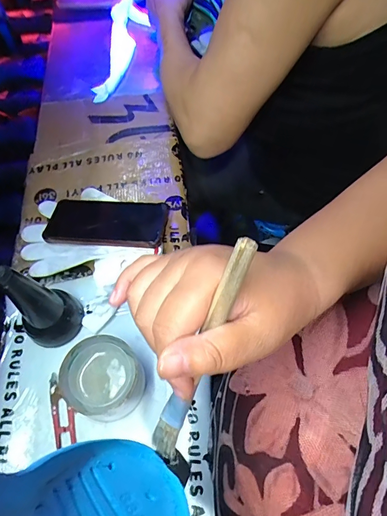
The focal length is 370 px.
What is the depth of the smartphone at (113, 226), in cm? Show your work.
Edge pixels: (48, 222), (166, 226)
Real size across the line of sight ≈ 16.7 cm
Size in pixels = √((166 - 48)² + (226 - 222)²) = 118 px
Depth = focal length · real size / size in pixels = 370 · 16.7 / 118 = 52.4 cm
